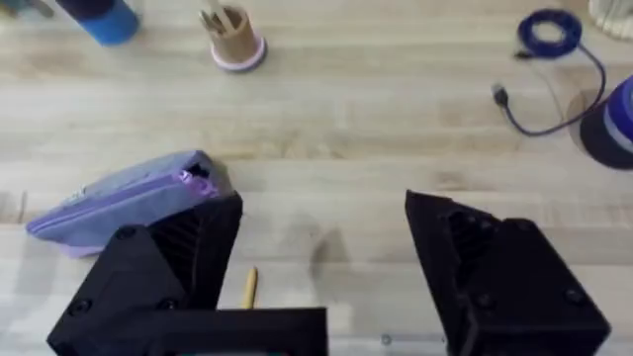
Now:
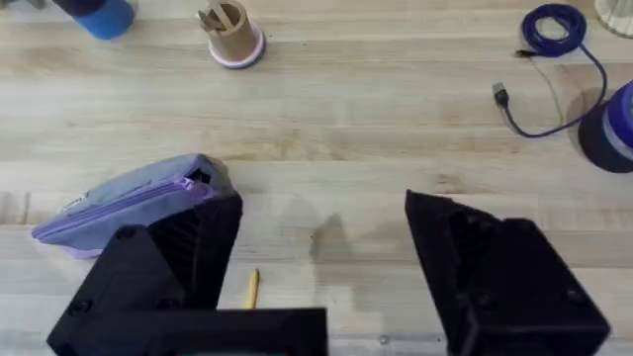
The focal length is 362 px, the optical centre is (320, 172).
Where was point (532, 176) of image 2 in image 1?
[535, 174]
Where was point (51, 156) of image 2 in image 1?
[51, 157]
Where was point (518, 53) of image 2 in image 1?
[516, 56]
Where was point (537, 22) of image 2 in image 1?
[533, 26]
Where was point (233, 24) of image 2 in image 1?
[235, 27]
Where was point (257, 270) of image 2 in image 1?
[255, 268]
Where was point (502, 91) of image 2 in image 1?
[502, 91]
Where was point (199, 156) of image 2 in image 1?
[198, 152]
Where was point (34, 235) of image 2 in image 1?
[28, 229]
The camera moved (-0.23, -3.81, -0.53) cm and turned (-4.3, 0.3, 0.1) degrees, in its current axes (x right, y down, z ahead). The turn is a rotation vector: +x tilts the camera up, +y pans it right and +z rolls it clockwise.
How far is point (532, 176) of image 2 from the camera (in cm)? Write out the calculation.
Same point in image 1: (535, 174)
Lens distortion: small
With the camera's turn undone = (535, 174) rotated by (4.3, -0.3, -0.1) degrees = (533, 146)
Parallax in y = 146 - 176 = -30 px
Pixels from centre = 146 - 172 = -26 px
Depth = (focal length · move down - pixels from centre · move ahead) / parallax = (362 · (-3.81) - (-26) · (-0.53)) / (-30) = (-1379.22 - 13.78) / (-30) = -1393 / (-30) = 46.4 cm
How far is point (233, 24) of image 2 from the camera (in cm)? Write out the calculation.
Same point in image 1: (235, 27)
Lens distortion: small
With the camera's turn undone = (235, 27) rotated by (4.3, -0.3, -0.1) degrees = (230, -6)
Parallax in y = -6 - 24 = -30 px
Pixels from centre = -6 - 172 = -178 px
Depth = (focal length · move down - pixels from centre · move ahead) / parallax = (362 · (-3.81) - (-178) · (-0.53)) / (-30) = (-1379.22 - 94.34) / (-30) = -1473.56 / (-30) = 49.1 cm
